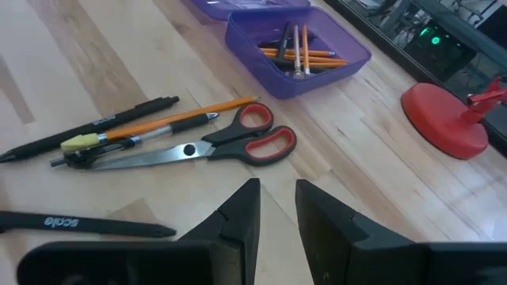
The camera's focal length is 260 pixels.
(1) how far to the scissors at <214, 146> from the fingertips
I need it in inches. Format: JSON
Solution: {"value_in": 5.8}
